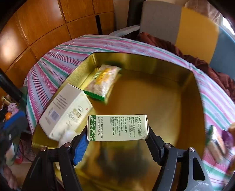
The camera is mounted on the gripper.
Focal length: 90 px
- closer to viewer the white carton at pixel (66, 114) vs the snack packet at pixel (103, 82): The white carton.
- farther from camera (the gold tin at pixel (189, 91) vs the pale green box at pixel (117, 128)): The gold tin.
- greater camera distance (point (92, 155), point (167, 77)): Point (167, 77).
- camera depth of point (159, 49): 29.6 cm.
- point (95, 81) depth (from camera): 18.9 cm.
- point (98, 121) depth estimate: 10.0 cm.
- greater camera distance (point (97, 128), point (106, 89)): Point (106, 89).
